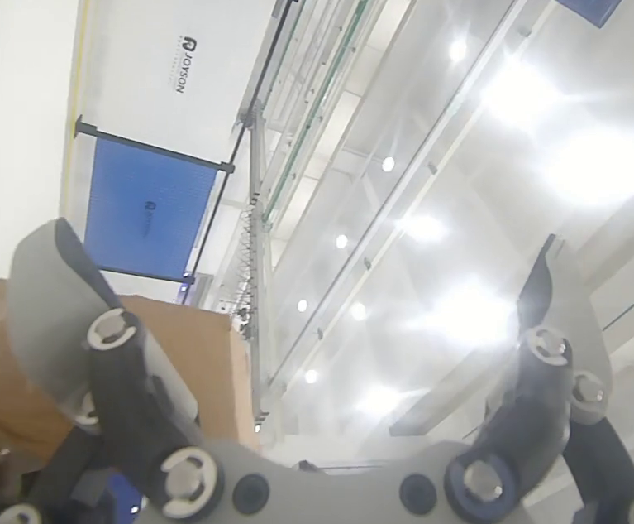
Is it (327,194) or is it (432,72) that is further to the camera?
(327,194)

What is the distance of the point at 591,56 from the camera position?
3.37 m

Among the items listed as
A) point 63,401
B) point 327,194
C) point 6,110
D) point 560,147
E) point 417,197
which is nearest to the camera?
point 63,401

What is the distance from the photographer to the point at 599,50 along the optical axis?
10.844 feet

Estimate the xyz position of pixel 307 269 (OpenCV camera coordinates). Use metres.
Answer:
(-0.141, 0.111, 6.558)

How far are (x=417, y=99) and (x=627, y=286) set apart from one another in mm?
3236

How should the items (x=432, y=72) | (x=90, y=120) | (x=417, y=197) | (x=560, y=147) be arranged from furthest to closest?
(x=417, y=197), (x=432, y=72), (x=560, y=147), (x=90, y=120)

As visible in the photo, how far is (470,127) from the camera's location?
440.6 cm

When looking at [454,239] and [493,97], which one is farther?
[454,239]

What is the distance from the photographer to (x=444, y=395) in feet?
18.14

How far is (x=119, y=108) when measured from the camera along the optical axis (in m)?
2.79

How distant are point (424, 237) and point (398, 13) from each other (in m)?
2.86

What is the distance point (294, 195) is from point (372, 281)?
1871 millimetres

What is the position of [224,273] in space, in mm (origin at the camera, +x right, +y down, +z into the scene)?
(-1531, 181, 6750)

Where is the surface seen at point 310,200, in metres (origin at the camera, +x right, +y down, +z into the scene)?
(-0.103, -0.991, 6.375)

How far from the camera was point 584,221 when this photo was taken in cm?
409.2

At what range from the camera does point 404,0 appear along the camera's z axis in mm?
4326

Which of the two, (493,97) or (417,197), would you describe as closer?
(493,97)

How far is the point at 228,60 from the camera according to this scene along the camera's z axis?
264.3cm

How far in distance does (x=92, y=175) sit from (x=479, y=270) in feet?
14.31

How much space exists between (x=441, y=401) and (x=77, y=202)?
16.397 feet

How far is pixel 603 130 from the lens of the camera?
142.06 inches

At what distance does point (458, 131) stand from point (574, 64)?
1386 mm
